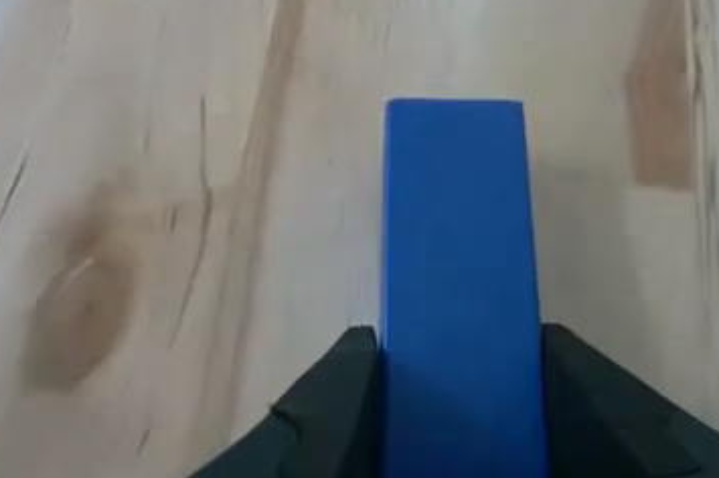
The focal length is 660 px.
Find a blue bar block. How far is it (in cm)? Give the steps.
Location: (462, 476)
Endpoints: (381, 334), (539, 334)
Size in pixels = 539 - 381 = 158 px
Physical size ≈ 2.3 cm
Depth = focal length × physical size / size in pixels = 660 × 2.3 / 158 = 9.6 cm
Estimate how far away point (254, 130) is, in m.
0.132
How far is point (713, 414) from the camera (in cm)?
11.5
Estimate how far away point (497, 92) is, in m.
0.138
